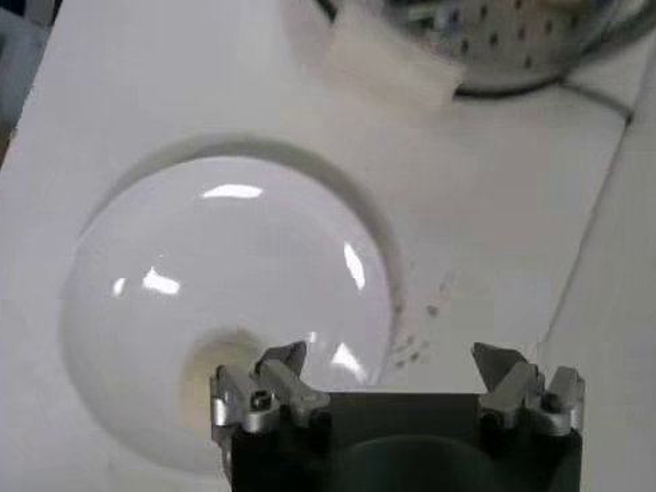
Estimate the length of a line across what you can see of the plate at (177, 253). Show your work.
Real size ≈ 31.3 cm
Opposite edges: (72, 379), (362, 224)
Size in the image = √((362 - 72)² + (379 - 224)²) = 329 px
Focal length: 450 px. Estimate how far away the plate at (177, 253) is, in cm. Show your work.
Distance from the camera = focal length × real size / size in the image = 450 × 31.3 / 329 = 42.8 cm
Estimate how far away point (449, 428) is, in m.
0.15
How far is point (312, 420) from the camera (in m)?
0.15
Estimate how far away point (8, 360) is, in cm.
41.0
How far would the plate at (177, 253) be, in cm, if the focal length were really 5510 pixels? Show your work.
Distance from the camera = focal length × real size / size in the image = 5510 × 31.3 / 329 = 524.2 cm
